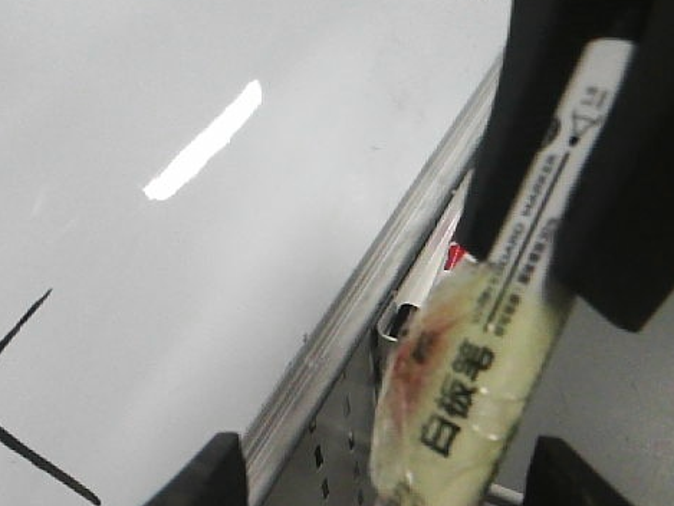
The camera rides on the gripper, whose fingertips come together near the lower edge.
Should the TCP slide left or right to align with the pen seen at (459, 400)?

Pretty sure it's right.

